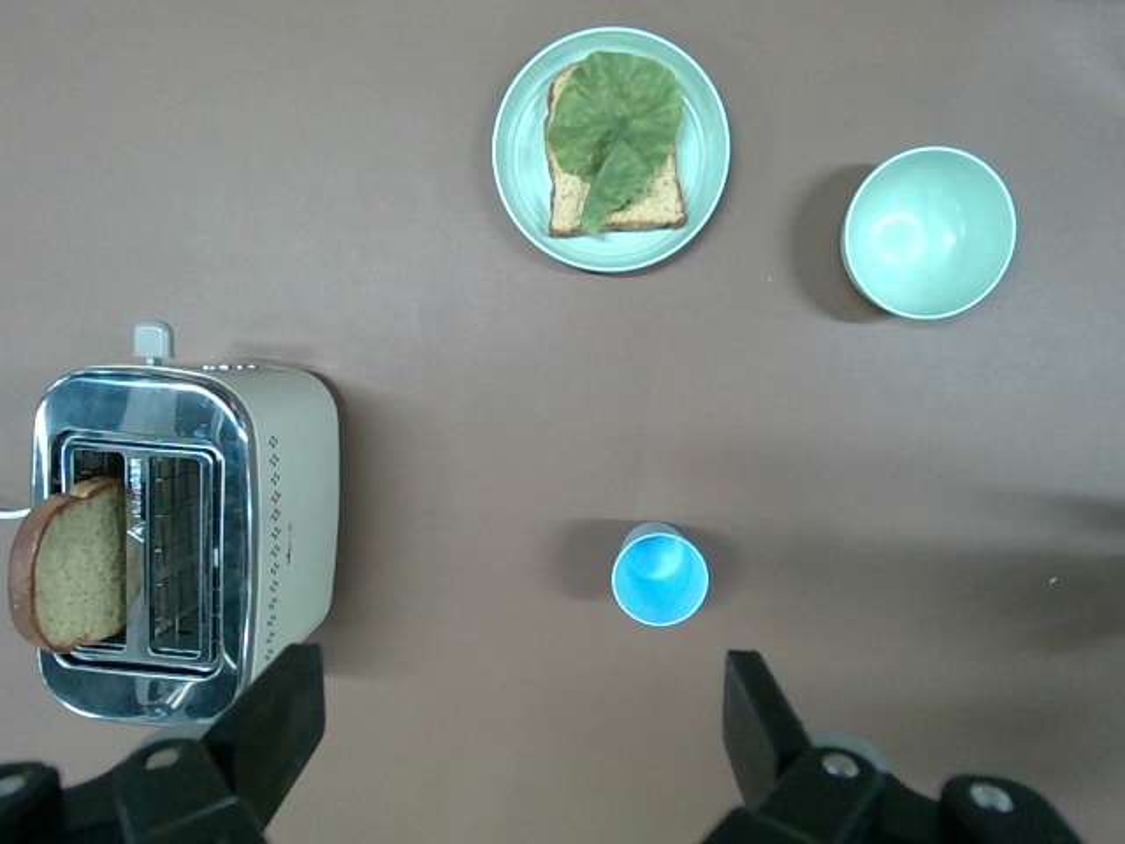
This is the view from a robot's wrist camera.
Shooting from very close at one fixed distance, which of the scrap cup at (661, 579) or the plate at (521, 171) would need fewer photos stitched together to cover all of it?
=> the scrap cup
If the robot turns its camera a little to the right, does the green bowl at (927, 241) move toward the middle of the view?
=> yes
To line the scrap cup at (661, 579) up vertically with the toaster at (220, 449) in the picture, must the scrap cup at (661, 579) slide to the right?
=> no
For someone being photographed and looking back at this camera, is the toaster at (220, 449) on their left or right?
=> right
